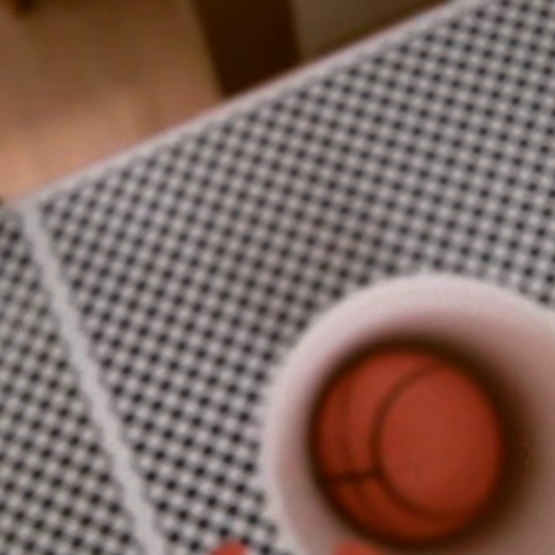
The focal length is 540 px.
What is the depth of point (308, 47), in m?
0.445
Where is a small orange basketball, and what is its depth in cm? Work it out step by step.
Pixel: (407, 443)
Opposite edges: (407, 344), (407, 544)
Span in the image = 544 - 344 = 200 px
Actual span ~ 6.1 cm
Depth = focal length * actual span / span in the image = 540 * 6.1 / 200 = 16.5 cm
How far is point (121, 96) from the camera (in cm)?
78.7
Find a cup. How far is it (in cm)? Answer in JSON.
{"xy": [546, 537], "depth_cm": 14.7}
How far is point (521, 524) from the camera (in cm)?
15.5
